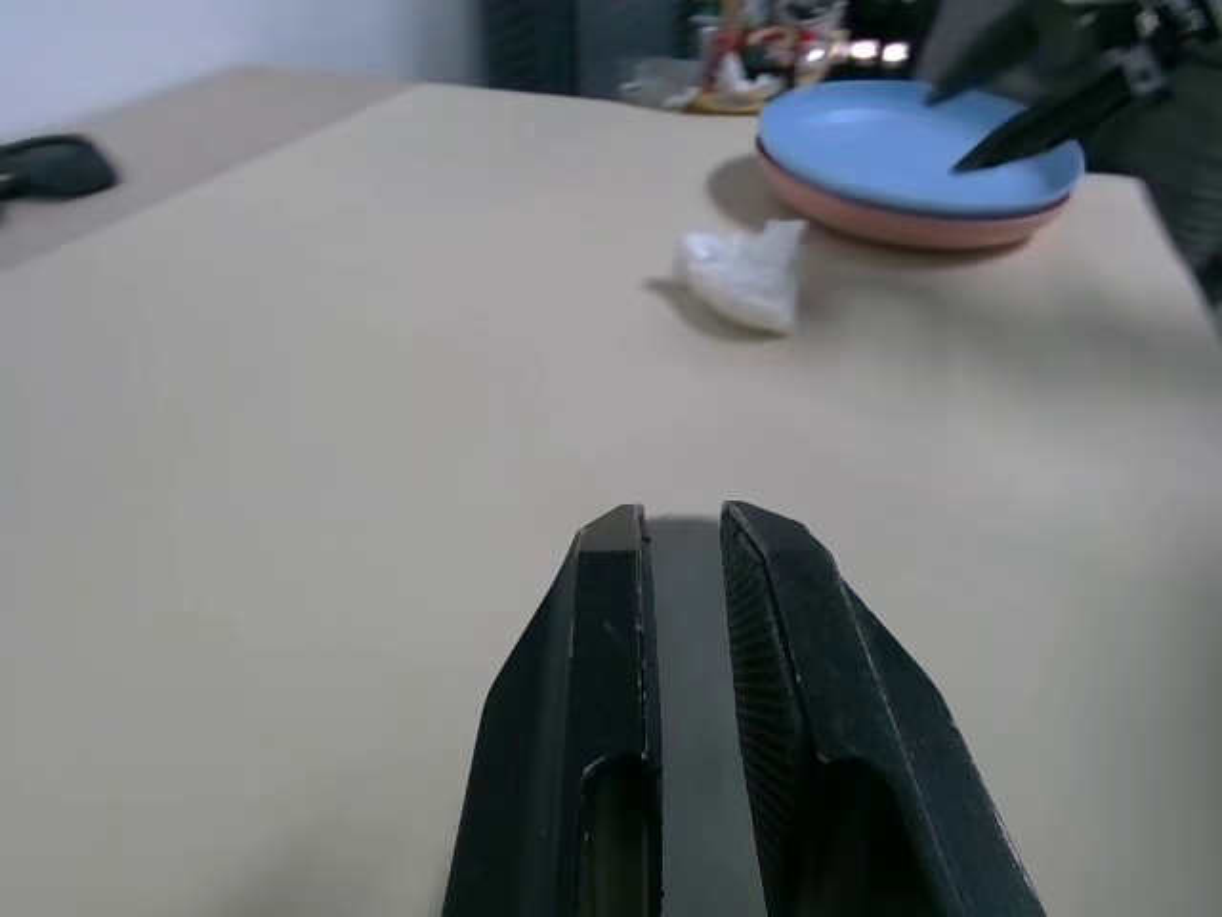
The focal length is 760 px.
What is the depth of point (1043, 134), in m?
0.330
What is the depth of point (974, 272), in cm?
39.2
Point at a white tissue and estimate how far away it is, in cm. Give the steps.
Position in the image: (745, 276)
Endpoints: (677, 265), (797, 278)
Apparent size = √((797 − 677)² + (278 − 265)²) = 121 px
Actual size ≈ 5.5 cm
Distance from the camera = focal length × actual size ÷ apparent size = 760 × 5.5 ÷ 121 = 34.5 cm
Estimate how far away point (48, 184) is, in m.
0.464
